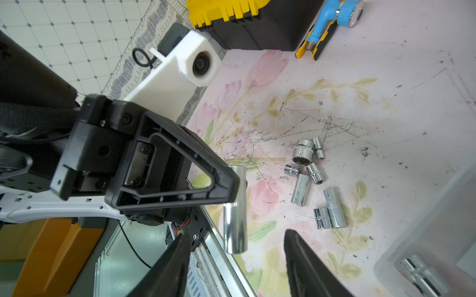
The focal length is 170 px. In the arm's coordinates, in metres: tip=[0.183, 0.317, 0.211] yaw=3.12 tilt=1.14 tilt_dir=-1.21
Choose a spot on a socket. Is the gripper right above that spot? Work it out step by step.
Socket: pixel (234, 226)
Where the gripper would land: (238, 240)
Offset right in the image ≈ -0.001 m
Offset up in the image ≈ 0.007 m
Image right, in the arm's axes = (cos(yaw), sin(yaw)) = (cos(3.12), sin(3.12)) = (-1.000, 0.022)
Image up, in the arm's axes = (-sin(yaw), cos(yaw)) = (-0.022, -1.000)
Move = offset right × image right + offset up × image up = -0.001 × (-1.000, 0.022) + 0.007 × (-0.022, -1.000) = (0.001, -0.007) m
New position = tip + move = (0.183, 0.317) + (0.001, -0.007) = (0.184, 0.310) m
Length of the move = √(0.001² + (-0.007)²) = 0.007 m
Lined up (within 0.02 m)? 0.007 < 0.02, so yes
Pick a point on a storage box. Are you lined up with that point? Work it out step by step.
Storage box: pixel (422, 231)
Where the gripper would land: (238, 240)
Offset right in the image ≈ 0.098 m
Offset up in the image ≈ 0.014 m
Image right, in the arm's axes = (cos(yaw), sin(yaw)) = (cos(3.12), sin(3.12)) = (-1.000, 0.022)
Image up, in the arm's axes = (-sin(yaw), cos(yaw)) = (-0.022, -1.000)
Move = offset right × image right + offset up × image up = 0.098 × (-1.000, 0.022) + 0.014 × (-0.022, -1.000) = (-0.098, -0.012) m
New position = tip + move = (0.183, 0.317) + (-0.098, -0.012) = (0.085, 0.305) m
Length of the move = √((-0.098)² + (-0.012)²) = 0.099 m
Lined up (within 0.02 m)? 0.099 ≥ 0.02, so no
